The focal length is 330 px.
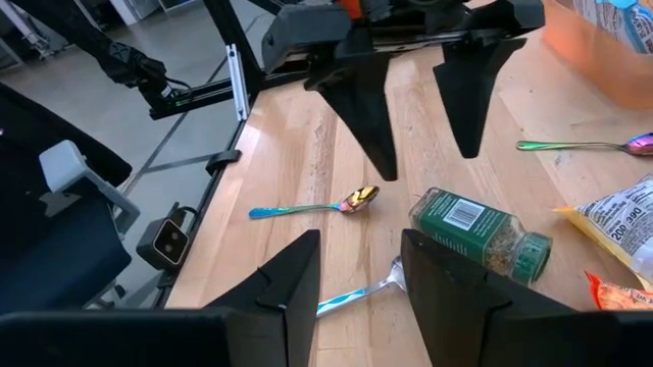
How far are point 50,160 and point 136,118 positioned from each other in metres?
2.682

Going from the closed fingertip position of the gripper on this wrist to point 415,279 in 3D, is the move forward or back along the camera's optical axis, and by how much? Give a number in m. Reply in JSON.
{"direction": "back", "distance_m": 0.018}

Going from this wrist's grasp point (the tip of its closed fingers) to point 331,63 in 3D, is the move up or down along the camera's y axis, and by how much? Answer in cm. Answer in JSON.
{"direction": "up", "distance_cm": 8.1}

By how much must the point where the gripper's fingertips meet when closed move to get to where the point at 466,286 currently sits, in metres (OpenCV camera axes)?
(0.017, 0.002, -0.044)

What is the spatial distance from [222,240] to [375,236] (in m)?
0.195

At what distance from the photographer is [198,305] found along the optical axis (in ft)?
1.148

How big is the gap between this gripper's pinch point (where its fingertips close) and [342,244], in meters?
0.245

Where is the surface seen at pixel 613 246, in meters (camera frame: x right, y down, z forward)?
(0.217, 0.046, 0.247)

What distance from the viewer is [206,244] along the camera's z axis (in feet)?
1.366

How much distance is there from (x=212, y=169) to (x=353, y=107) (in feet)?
1.325

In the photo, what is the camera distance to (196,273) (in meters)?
0.385

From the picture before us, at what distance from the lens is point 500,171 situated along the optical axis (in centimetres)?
35.4

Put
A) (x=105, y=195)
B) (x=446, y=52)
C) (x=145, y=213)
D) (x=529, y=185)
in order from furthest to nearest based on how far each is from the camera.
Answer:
(x=145, y=213), (x=105, y=195), (x=529, y=185), (x=446, y=52)

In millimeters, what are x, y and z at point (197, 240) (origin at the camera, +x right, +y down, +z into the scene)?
(-170, 71, 428)

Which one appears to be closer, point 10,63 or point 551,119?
point 551,119

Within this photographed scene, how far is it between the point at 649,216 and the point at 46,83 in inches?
250.05

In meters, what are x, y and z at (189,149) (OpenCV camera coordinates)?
(-1.074, -0.280, 2.536)

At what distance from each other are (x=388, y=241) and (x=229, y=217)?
221mm

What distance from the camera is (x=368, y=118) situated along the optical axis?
186 mm

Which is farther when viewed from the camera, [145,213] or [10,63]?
[10,63]

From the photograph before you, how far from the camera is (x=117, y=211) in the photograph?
120.8 cm

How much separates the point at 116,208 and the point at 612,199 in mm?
1382

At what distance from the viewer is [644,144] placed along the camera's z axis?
30.9 cm

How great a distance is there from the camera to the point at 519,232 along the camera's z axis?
25.4 cm

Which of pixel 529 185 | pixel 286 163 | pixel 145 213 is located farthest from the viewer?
pixel 145 213

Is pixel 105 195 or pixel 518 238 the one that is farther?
pixel 105 195

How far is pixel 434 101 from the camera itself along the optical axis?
0.489 metres
